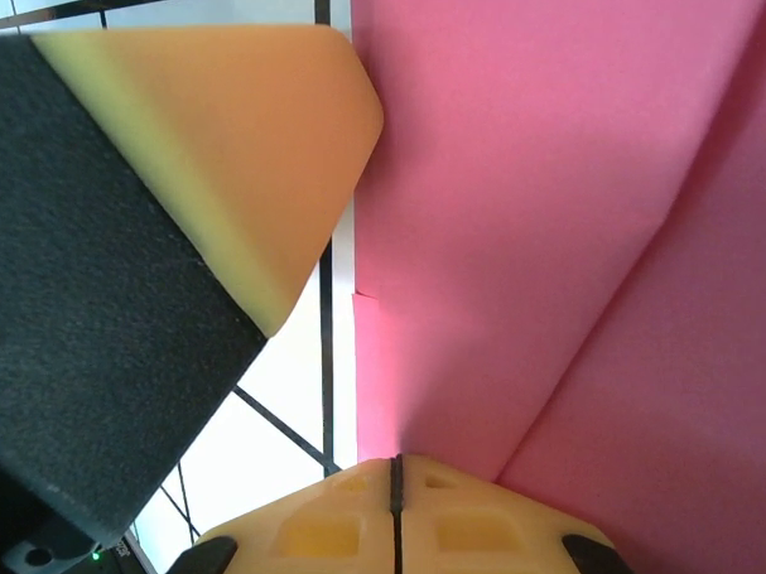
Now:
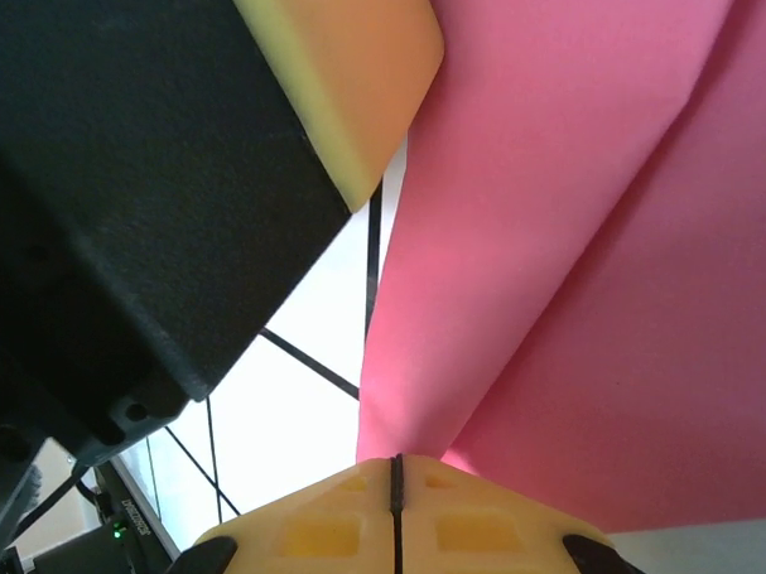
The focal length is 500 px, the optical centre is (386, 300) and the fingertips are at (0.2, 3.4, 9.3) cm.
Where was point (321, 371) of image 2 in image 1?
[281, 428]
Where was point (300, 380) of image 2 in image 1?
[264, 435]
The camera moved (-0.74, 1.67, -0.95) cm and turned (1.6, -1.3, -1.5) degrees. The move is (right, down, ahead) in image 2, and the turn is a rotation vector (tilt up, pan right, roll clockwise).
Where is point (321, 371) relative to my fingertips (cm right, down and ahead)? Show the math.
Match in image 1: (281, 428)
Lens distortion: small
Without the rotation = (281, 428) rotated by (-1.6, 1.3, 1.5) degrees = (289, 440)
Parallax in y = 440 - 371 = 69 px
Pixels from centre = 440 - 300 = 140 px
Depth = (focal length × move down - pixels from centre × move ahead) / parallax = (500 × 1.67 - 140 × (-0.95)) / 69 = (835 - (-133)) / 69 = 968 / 69 = 14.0 cm
Right of the camera = (x - centre x) × depth / focal length = (321 - 386) × 14.0 / 500 = -1.8 cm
Down from the camera = (y - centre y) × depth / focal length = (371 - 300) × 14.0 / 500 = 2.0 cm
Offset = (right, down, depth) - fingertips = (-1.8, 2.0, 14.0) - (0.2, 3.4, 9.3) = (-2.0, -1.4, 4.7) cm
Between the fingers? no
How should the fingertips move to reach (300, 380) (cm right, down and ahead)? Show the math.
Match in image 1: (264, 435)
Lens distortion: small
Without the rotation = (264, 435) rotated by (-1.6, 1.3, 1.5) degrees = (271, 446)
Parallax in y = 446 - 380 = 66 px
Pixels from centre = 446 - 300 = 146 px
Depth = (focal length × move down - pixels from centre × move ahead) / parallax = (500 × 1.67 - 146 × (-0.95)) / 66 = (835 - (-138.7)) / 66 = 973.7 / 66 = 14.8 cm
Right of the camera = (x - centre x) × depth / focal length = (300 - 386) × 14.8 / 500 = -2.5 cm
Down from the camera = (y - centre y) × depth / focal length = (380 - 300) × 14.8 / 500 = 2.4 cm
Offset = (right, down, depth) - fingertips = (-2.5, 2.4, 14.8) - (0.2, 3.4, 9.3) = (-2.7, -1.0, 5.5) cm
Between the fingers? no
